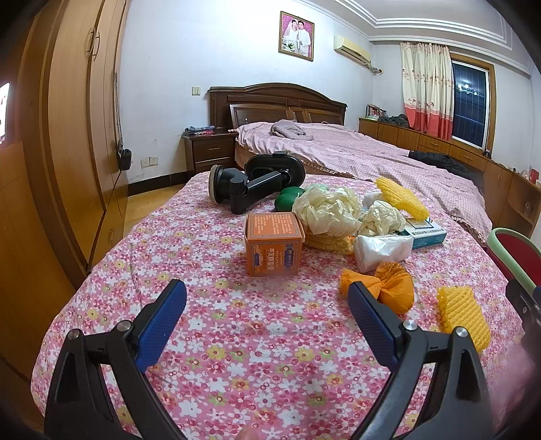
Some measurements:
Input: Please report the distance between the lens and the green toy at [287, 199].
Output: ~29.1 cm
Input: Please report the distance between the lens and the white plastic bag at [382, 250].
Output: ~18.6 cm
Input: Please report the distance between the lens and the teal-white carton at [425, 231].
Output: ~22.7 cm
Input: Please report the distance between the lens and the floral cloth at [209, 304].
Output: ~15.8 cm
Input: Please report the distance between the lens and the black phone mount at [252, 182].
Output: ~30.0 cm
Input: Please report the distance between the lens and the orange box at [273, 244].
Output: ~17.3 cm
